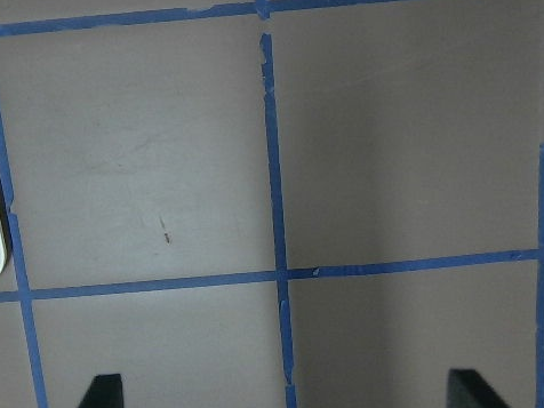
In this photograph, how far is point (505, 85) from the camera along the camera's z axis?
46.9 centimetres

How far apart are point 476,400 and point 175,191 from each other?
0.372m

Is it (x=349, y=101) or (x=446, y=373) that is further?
(x=446, y=373)

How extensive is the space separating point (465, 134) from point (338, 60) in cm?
13.0

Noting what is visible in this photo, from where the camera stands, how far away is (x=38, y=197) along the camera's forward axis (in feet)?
1.533

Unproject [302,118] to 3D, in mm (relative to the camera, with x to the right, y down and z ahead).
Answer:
(26, -75, 465)

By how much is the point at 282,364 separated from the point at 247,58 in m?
0.287

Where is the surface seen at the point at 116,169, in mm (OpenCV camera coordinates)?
(-139, -31, 466)

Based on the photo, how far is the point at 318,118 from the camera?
466mm

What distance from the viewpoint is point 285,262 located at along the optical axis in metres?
0.493

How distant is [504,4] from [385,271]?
0.252 meters

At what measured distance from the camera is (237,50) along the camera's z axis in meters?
0.450

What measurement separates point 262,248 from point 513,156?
0.782 ft

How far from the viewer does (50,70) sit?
44.4 centimetres

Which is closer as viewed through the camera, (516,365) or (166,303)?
(166,303)

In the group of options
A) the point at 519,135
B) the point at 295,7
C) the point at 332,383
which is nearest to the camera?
the point at 295,7

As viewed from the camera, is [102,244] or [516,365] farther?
[516,365]

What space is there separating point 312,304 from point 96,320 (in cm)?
20.4

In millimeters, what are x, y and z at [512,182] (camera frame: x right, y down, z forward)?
(215, -20, 488)

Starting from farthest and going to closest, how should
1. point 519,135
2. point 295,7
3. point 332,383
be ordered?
point 332,383 > point 519,135 > point 295,7

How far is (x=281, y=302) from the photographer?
1.643 ft

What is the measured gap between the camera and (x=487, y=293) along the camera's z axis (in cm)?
51.0

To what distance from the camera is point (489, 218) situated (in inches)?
19.46
